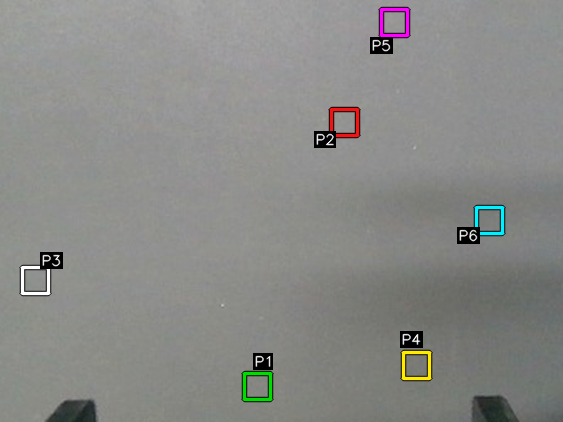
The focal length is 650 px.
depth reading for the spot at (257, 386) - 22.9 inches
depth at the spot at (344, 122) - 20.4 inches
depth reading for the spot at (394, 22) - 19.5 inches
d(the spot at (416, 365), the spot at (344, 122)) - 8.7 inches
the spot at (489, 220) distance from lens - 20.7 inches
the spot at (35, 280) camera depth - 22.6 inches
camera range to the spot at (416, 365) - 22.2 inches
